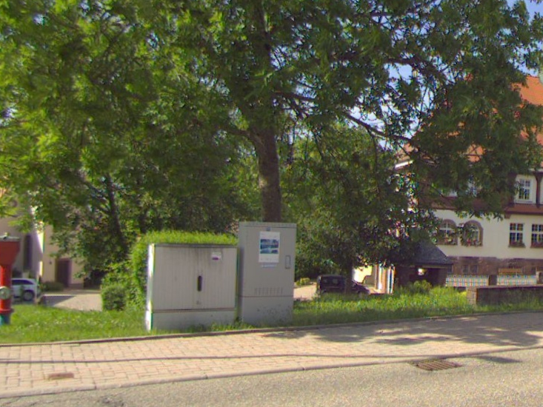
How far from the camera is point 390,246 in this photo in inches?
1768

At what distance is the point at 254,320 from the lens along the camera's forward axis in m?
9.98

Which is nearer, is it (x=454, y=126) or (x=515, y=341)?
(x=515, y=341)

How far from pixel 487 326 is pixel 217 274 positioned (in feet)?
12.3

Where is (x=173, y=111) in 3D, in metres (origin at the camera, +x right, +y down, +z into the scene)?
(-1.17, -1.11, 9.75)

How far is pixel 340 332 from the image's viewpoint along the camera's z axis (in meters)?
9.22

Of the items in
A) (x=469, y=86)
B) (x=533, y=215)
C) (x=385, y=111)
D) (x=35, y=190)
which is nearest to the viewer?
(x=35, y=190)

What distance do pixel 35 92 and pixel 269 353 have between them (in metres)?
4.32

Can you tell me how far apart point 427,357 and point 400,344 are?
42 cm

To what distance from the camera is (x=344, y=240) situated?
44538 millimetres

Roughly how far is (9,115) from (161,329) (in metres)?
5.37

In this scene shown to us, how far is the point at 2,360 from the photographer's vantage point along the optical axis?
7.91 m

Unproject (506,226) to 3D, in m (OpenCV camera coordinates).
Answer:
(18.94, 1.72, 56.93)

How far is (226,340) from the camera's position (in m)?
8.77

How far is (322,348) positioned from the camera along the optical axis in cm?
815

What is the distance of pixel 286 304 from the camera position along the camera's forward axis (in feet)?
34.8

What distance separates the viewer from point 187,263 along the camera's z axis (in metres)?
10.2

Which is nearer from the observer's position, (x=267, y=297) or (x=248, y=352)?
(x=248, y=352)

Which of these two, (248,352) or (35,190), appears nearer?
(248,352)

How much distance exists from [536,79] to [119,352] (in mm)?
61874

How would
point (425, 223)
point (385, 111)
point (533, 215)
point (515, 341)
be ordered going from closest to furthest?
point (515, 341) < point (385, 111) < point (425, 223) < point (533, 215)

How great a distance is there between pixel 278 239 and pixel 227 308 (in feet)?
3.82

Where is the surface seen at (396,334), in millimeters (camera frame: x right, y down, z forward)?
(1591, 1597, 9143)
